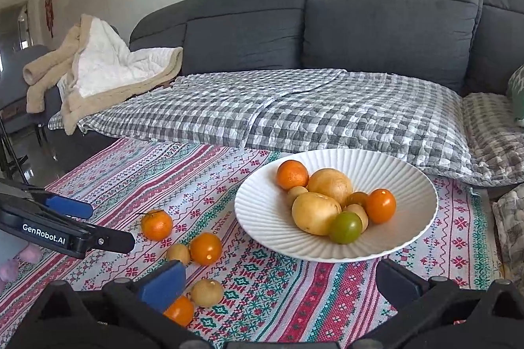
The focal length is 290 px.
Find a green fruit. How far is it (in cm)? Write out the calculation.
Position in the image: (345, 229)
Edge pixels: (342, 244), (349, 211)
Apparent span = sqrt((349 - 342)^2 + (244 - 211)^2) = 34 px
Actual span ≈ 2.9 cm
Distance from the camera = focal length * actual span / apparent span = 290 * 2.9 / 34 = 24.7 cm
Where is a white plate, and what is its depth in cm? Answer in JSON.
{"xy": [264, 215], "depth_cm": 30.2}
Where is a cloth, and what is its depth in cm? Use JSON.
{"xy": [277, 297], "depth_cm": 24.2}
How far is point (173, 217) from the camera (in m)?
0.361
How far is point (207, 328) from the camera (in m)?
0.218
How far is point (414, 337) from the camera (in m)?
0.060
